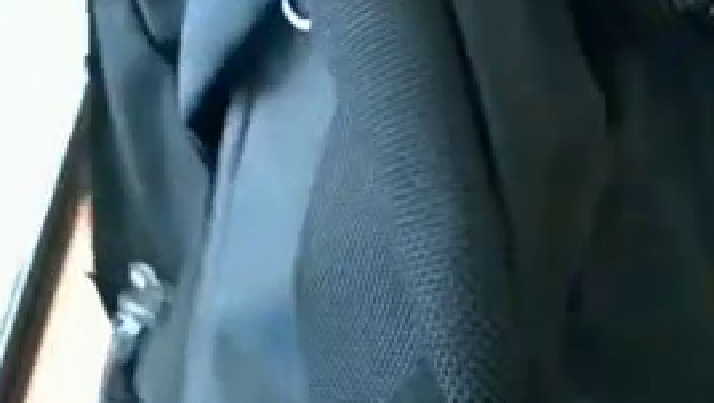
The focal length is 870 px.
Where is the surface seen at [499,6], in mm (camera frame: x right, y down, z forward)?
(18, -24, 108)

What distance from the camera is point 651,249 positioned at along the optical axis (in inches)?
5.86

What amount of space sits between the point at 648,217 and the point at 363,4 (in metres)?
0.073

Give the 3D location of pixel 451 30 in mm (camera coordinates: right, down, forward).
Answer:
(12, -20, 105)

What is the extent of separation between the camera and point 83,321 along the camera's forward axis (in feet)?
1.597

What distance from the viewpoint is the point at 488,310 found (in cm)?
9.1

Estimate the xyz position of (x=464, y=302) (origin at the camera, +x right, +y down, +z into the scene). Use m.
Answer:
(0.012, 0.011, 0.091)

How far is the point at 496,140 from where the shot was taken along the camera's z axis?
0.102 meters

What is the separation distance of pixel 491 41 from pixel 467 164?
1.8 cm

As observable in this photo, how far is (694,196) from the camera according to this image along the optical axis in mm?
159

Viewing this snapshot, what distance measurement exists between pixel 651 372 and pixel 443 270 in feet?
0.226

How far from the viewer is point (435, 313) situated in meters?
0.092

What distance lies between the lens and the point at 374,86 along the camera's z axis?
0.335ft

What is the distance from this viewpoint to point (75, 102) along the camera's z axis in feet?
1.777

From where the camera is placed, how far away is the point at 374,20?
10.4 centimetres
